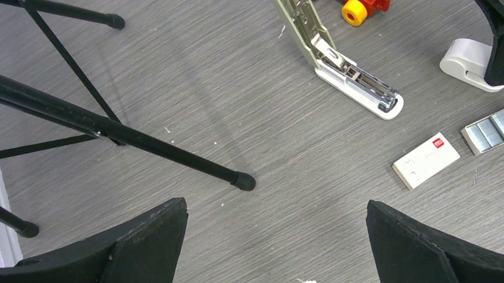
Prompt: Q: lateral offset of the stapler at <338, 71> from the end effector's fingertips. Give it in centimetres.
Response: 6.4 cm to the right

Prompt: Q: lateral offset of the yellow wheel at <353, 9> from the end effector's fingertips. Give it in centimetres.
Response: 8.2 cm to the right

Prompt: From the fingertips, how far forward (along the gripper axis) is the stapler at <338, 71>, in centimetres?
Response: 20.1 cm

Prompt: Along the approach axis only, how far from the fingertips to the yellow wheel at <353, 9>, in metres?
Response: 0.261 m

